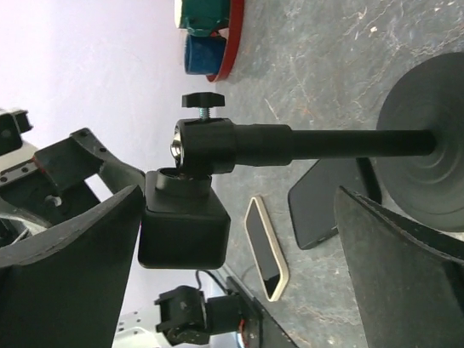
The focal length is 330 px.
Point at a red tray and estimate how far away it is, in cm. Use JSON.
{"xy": [236, 12], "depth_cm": 62.6}
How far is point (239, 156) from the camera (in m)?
0.152
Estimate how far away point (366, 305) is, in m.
0.113
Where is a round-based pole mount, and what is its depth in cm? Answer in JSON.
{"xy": [450, 138], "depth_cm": 19.4}
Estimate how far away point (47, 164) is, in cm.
33.9
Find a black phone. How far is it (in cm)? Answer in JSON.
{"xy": [327, 197], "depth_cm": 33.5}
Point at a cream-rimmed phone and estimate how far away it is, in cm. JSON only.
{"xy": [266, 248], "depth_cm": 49.3}
